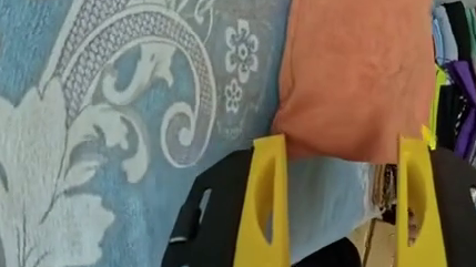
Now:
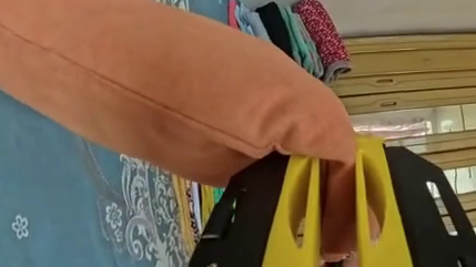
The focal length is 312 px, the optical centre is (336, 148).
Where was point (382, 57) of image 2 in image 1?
out of view
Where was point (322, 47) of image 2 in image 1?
out of view
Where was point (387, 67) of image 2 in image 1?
out of view
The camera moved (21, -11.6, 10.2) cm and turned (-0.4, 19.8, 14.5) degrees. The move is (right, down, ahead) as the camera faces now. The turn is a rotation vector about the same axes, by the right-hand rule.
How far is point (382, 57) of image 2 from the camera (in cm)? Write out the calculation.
In image 1: out of view, so can't triangulate
Depth by eye ≈ 196.7 cm
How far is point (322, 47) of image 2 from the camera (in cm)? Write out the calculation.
In image 1: out of view, so can't triangulate
Depth by eye ≈ 136.5 cm
